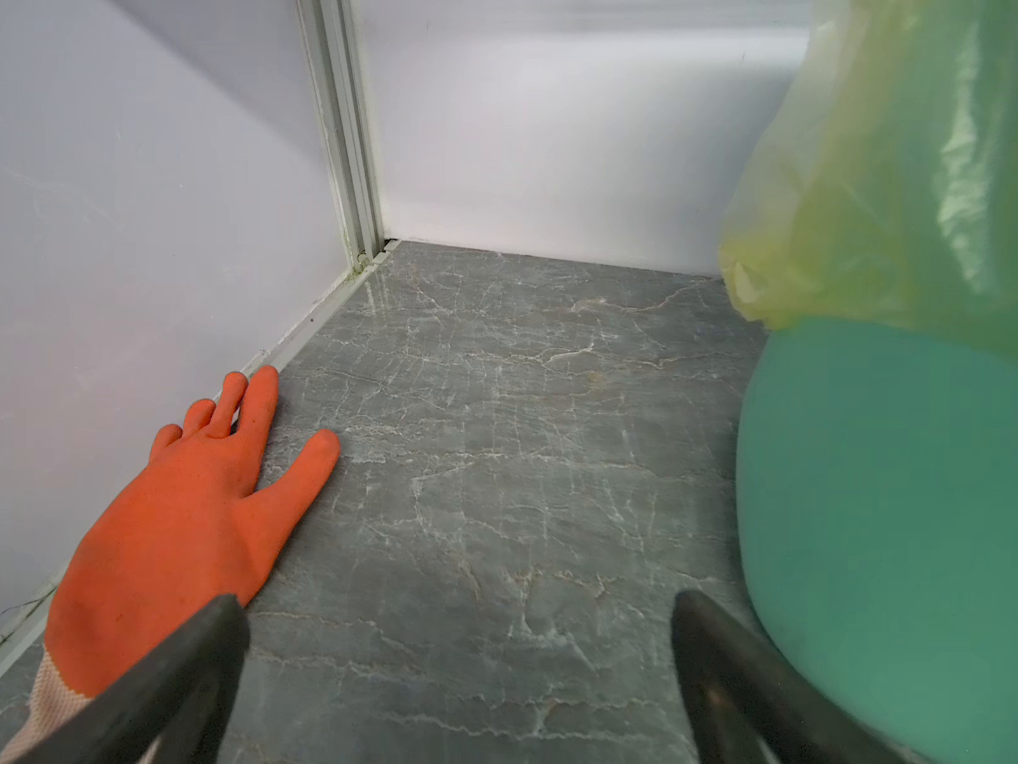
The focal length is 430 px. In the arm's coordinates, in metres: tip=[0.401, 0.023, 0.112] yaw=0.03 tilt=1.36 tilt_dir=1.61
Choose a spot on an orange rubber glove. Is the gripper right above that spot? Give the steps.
Orange rubber glove: at (181, 529)
Spot straight below the gripper: (458, 756)
Gap right in the image ≈ -0.132 m
Gap up in the image ≈ 0.078 m
Image right, in the arm's axes = (cos(yaw), sin(yaw)) = (cos(0.03), sin(0.03)) = (1.000, 0.030)
Image up, in the arm's axes = (-sin(yaw), cos(yaw)) = (-0.030, 1.000)
Move = gap right × image right + gap up × image up = -0.132 × (1.000, 0.030) + 0.078 × (-0.030, 1.000) = (-0.134, 0.074) m
Target = tip + move = (0.401, 0.023) + (-0.134, 0.074) = (0.267, 0.097) m
Length of the move = √((-0.134)² + 0.074²) = 0.153 m
Lined up (within 0.02 m)? 0.153 ≥ 0.02, so no
